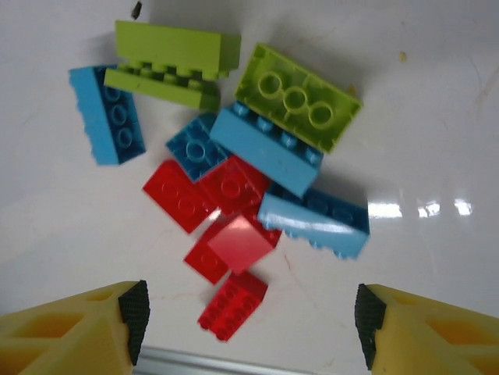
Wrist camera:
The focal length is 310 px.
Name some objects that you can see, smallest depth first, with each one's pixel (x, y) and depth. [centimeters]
- green toy brick: [212, 55], 15.8 cm
- blue toy brick: [279, 155], 16.8 cm
- green toy brick: [274, 87], 16.8 cm
- blue toy brick: [338, 225], 17.3 cm
- green toy brick: [146, 79], 17.6 cm
- red toy brick: [235, 185], 19.5 cm
- blue toy brick: [196, 153], 19.7 cm
- red toy brick: [239, 240], 20.0 cm
- blue toy brick: [112, 127], 20.1 cm
- red toy brick: [187, 203], 21.3 cm
- red toy brick: [201, 257], 22.7 cm
- red toy brick: [240, 295], 23.5 cm

